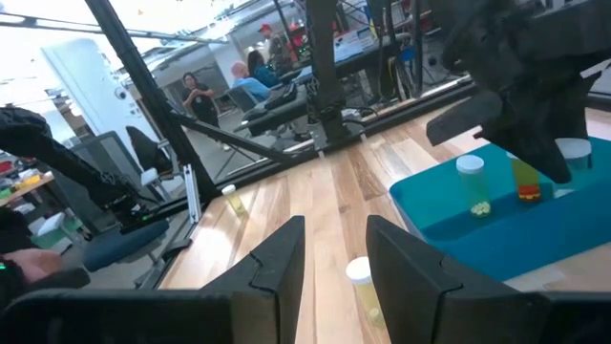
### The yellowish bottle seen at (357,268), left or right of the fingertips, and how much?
Right 3.2 centimetres.

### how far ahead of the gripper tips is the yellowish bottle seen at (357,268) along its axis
12.2 centimetres.

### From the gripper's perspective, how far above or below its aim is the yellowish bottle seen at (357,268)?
Down 11.2 centimetres.

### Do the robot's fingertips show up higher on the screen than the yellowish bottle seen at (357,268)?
Yes.

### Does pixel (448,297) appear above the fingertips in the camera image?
No.

